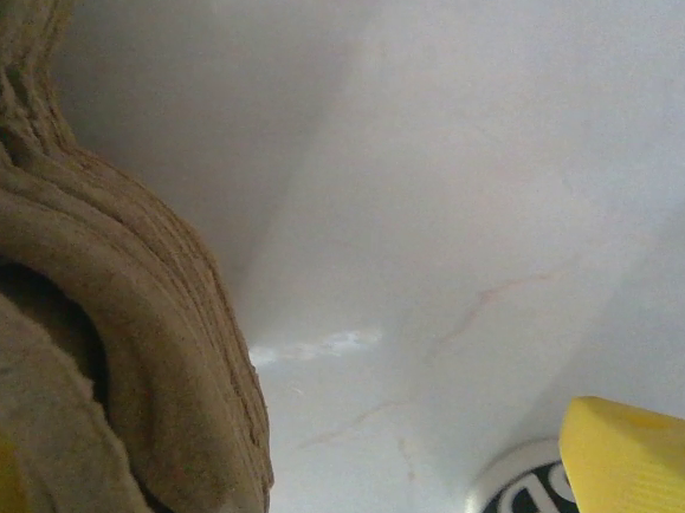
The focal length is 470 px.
Looking at this photo, what's the depth of the surface at (541, 309)? Use millimetres. Digits only.
=> 153
Measure how much further back the surface at (459, 177) is relative to the surface at (219, 440). Use millimetres. Digits only.
=> 55
What's the additional depth of the surface at (367, 70) compared with the surface at (180, 493)? Use millimetres. Digits only.
=> 45
Determine whether the surface at (567, 205) is positioned at a distance of less than 72 millimetres from the camera. Yes or no?
=> no
Tell me how far into the scene the surface at (576, 378) sits, measured from the camera. Use millimetres. Digits only.
=> 165
